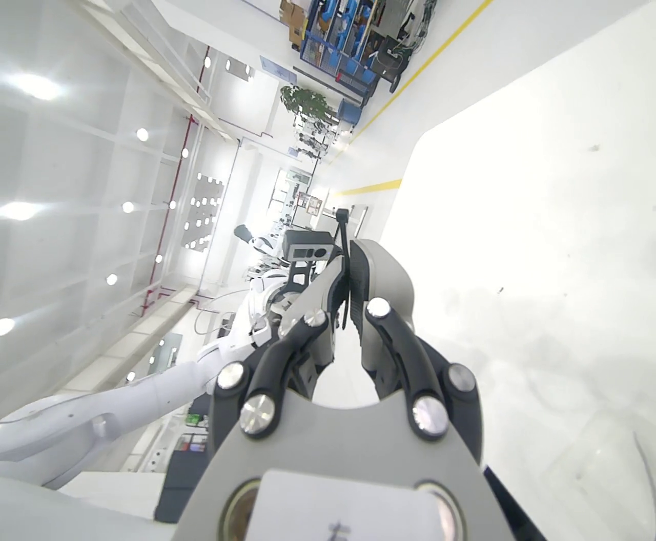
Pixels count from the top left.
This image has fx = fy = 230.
Input: Where along the depth axis is pixel (615,361), counting from the camera? No need to be exact. Don't use digits.
Output: Eight inches
Input: What is the distance between the camera and pixel (536,193)? No need to be exact. Don't use digits.
Output: Thirteen inches
Input: Which is further off, pixel (286,86) or pixel (536,342)?
Output: Pixel (286,86)
Input: I need the actual distance from pixel (257,471) to pixel (495,266), not the on-screen one. No need to be exact. Don't use digits.
Output: Sixteen inches
Input: How far back from the lens is pixel (273,99)? No need to be exact. Don't use digits.
Output: Two hundred eighty-one inches
Input: When you look at this picture and think about how far things are from the camera, which would you say is nearer, pixel (495,266) or pixel (257,471)?
Output: Pixel (257,471)
